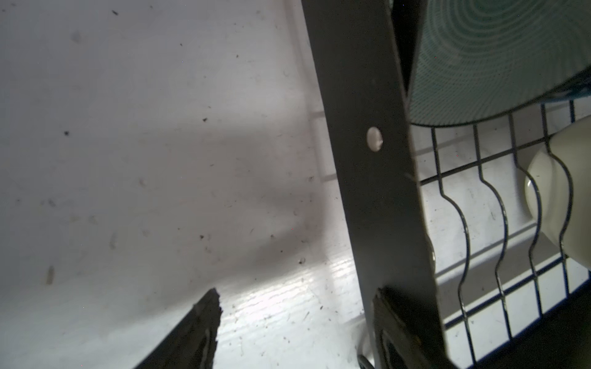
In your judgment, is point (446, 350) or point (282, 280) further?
point (282, 280)

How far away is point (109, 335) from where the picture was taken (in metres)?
0.104

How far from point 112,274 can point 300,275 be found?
10.0cm

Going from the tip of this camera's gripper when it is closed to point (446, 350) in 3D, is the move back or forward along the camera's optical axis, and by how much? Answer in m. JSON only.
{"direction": "back", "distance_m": 0.035}

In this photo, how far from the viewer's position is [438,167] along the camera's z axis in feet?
0.488

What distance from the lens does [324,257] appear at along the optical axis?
0.443 ft

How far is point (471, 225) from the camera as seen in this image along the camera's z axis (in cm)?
15.9

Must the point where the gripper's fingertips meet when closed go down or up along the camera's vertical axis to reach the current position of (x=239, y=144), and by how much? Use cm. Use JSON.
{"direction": "up", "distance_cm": 7.0}

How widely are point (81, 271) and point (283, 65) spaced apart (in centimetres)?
14.5

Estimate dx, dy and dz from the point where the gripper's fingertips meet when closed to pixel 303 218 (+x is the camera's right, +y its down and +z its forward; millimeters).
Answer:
(6, -28, 36)

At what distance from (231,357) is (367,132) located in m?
0.137

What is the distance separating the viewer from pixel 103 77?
10.1 cm

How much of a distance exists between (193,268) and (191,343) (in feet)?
0.156

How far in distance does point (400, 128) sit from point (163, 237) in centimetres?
11.9

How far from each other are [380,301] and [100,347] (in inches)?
5.38

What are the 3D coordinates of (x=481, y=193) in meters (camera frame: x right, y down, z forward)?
(0.144, 0.010, 0.160)

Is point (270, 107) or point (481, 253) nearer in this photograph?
point (270, 107)

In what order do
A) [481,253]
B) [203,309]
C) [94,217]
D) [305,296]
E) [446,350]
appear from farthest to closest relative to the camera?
[481,253] > [305,296] > [94,217] > [203,309] > [446,350]

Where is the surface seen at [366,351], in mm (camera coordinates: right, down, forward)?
(51, 113, 146)

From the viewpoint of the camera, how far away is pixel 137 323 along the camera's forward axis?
0.353 ft

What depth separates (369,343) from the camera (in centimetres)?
14.6

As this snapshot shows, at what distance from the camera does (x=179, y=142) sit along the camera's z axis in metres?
0.110

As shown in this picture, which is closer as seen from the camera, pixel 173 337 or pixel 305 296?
pixel 173 337

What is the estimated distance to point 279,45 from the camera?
0.122 m

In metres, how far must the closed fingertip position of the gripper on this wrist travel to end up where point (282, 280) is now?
0.035

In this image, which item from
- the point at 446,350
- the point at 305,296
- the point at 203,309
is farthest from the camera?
the point at 305,296

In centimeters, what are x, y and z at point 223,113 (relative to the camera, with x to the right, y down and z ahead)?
(-3.9, -3.5, 11.5)
